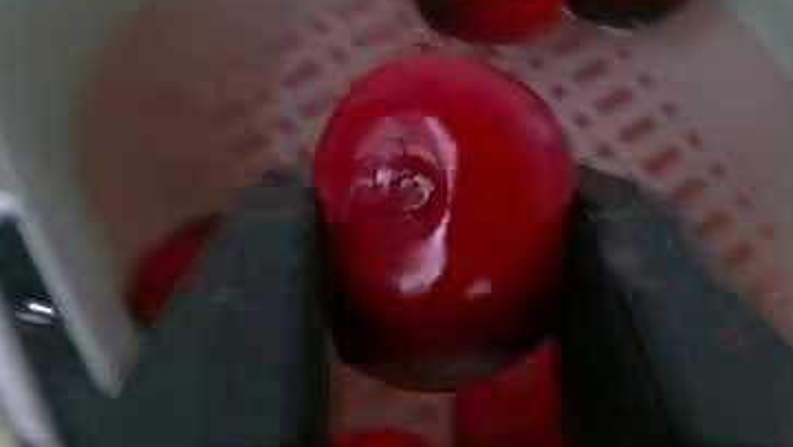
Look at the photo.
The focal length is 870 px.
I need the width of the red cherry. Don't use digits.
twenty-three millimetres
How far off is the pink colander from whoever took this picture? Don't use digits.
one hundred seventy-five millimetres
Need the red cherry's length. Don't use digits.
thirty-four millimetres
